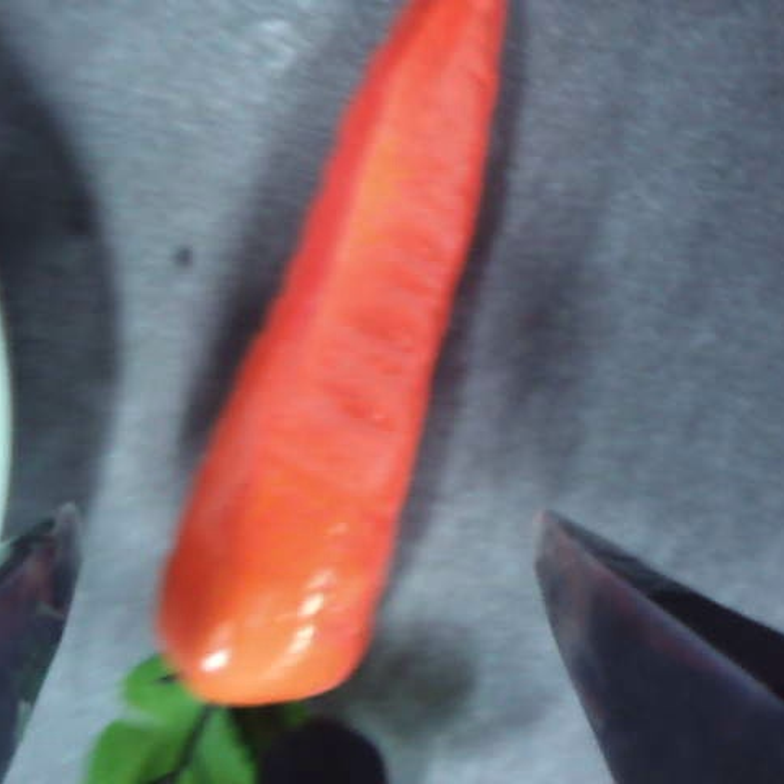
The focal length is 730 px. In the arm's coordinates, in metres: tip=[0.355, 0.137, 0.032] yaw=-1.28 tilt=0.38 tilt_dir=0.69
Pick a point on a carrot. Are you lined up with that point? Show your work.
Carrot: pixel (338, 394)
Spot straight below the gripper: (309, 532)
Error right in the image ≈ 0.006 m
Error up in the image ≈ 0.025 m
Image right, in the arm's axes = (cos(yaw), sin(yaw)) = (cos(-1.28), sin(-1.28)) = (0.287, -0.958)
Image up, in the arm's axes = (-sin(yaw), cos(yaw)) = (0.958, 0.287)
Move = error right * image right + error up * image up = 0.006 * (0.287, -0.958) + 0.025 * (0.958, 0.287) = (0.026, 0.001) m
Goal = tip + move = (0.355, 0.137) + (0.026, 0.001) = (0.381, 0.138) m
Length of the move = sqrt(0.026^2 + 0.001^2) = 0.026 m
Lined up (within 0.02 m)? 0.026 >= 0.02, so no
